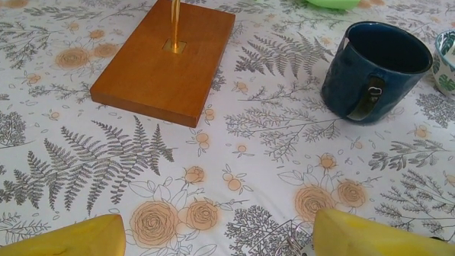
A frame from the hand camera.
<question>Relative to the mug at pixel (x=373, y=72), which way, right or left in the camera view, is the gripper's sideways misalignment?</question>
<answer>Left.</answer>
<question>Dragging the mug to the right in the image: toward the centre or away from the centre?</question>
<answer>Away from the centre.</answer>
